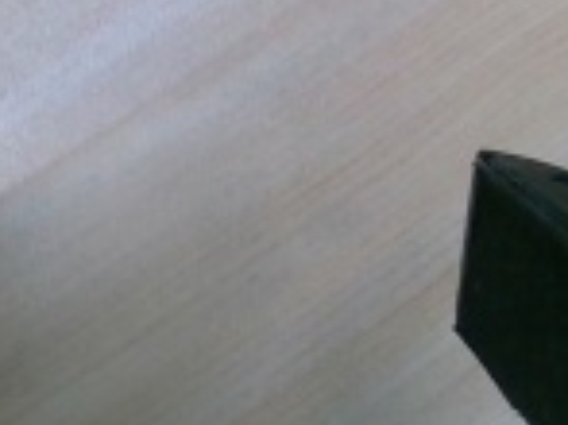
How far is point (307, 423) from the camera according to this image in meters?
0.13

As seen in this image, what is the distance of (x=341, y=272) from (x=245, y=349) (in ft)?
0.06

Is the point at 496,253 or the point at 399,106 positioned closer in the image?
the point at 496,253

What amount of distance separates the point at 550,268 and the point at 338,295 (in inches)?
1.93

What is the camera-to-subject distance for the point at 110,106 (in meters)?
0.12

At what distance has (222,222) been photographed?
129 millimetres

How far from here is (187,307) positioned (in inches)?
4.96

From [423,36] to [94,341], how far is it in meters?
0.07

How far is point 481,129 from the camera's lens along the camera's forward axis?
0.15 m

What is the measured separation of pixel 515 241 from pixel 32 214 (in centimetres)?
6.6

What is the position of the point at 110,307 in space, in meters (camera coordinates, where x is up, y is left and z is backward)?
(-0.014, 0.026, -0.122)

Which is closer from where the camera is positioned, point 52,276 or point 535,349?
point 535,349

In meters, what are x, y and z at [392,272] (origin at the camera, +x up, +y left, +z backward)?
(-0.009, -0.016, -0.138)

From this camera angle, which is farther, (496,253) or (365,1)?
(365,1)

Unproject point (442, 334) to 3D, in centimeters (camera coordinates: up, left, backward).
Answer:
(-1.9, -2.4, -13.9)

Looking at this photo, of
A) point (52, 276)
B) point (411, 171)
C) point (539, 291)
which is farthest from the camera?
point (411, 171)

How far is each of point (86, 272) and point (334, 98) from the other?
0.05m

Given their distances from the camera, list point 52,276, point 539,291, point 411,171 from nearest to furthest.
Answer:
point 539,291 → point 52,276 → point 411,171

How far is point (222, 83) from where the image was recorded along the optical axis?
131 millimetres

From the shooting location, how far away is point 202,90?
5.12 inches

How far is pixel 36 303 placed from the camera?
0.12 metres

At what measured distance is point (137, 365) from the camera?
123mm

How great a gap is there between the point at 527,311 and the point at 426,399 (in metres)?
0.05
